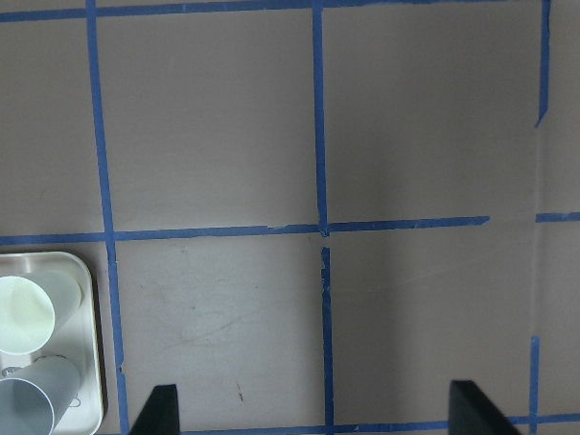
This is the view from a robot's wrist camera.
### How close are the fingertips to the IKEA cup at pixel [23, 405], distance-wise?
That's about 0.430 metres.

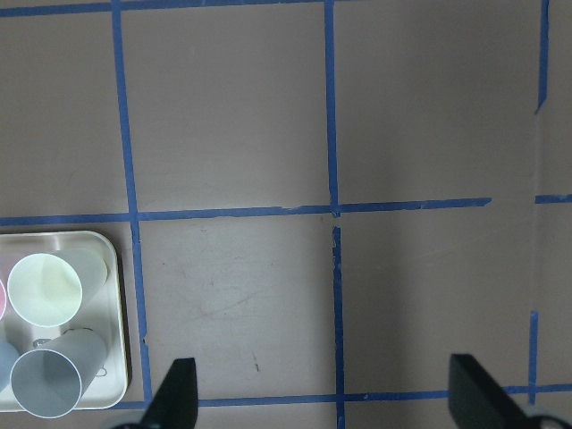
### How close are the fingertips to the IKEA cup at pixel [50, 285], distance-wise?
That's about 0.426 metres.

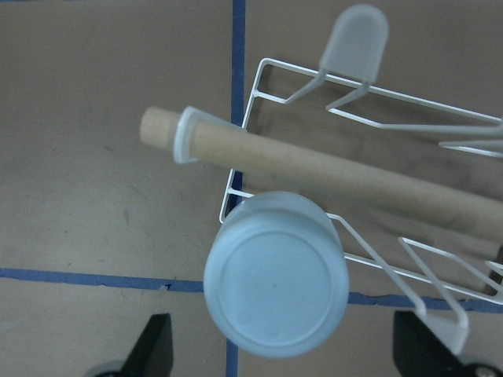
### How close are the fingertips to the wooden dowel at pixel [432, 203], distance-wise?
That's about 0.084 metres.

